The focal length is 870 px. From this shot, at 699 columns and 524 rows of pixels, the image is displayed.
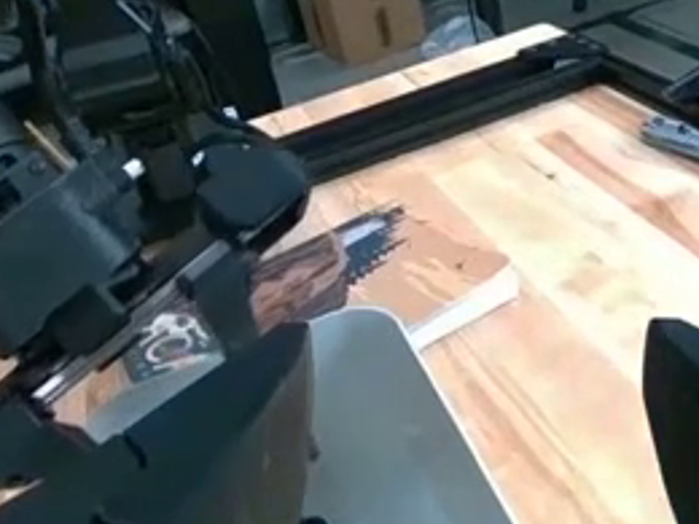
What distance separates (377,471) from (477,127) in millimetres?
379

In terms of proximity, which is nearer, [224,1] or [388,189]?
[388,189]

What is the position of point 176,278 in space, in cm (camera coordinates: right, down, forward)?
(-6.0, 0.5, 31.3)

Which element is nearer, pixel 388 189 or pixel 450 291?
pixel 450 291

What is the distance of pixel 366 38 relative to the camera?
325.7 centimetres

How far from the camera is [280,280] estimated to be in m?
0.574

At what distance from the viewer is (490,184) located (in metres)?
0.630

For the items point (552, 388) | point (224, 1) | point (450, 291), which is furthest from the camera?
point (224, 1)

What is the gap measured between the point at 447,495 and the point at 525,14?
3.248 metres

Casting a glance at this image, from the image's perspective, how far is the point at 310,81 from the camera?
10.317 ft

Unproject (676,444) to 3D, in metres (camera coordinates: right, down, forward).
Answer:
(0.036, 0.020, 0.094)

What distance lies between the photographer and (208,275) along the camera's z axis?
1.052 feet

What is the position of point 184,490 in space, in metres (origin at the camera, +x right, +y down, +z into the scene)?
(-0.012, 0.017, 0.067)

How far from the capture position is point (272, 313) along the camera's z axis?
0.545 meters

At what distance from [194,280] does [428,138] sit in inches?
16.71

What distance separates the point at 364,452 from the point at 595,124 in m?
0.369

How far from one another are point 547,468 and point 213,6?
74.5 centimetres

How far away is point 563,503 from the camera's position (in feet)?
1.237

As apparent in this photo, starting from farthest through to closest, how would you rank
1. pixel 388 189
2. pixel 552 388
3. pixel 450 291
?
pixel 388 189, pixel 450 291, pixel 552 388

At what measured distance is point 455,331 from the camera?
497 mm

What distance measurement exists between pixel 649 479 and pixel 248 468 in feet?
1.105

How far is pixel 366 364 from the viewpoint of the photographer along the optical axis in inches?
15.65

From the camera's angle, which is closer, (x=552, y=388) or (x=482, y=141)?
(x=552, y=388)
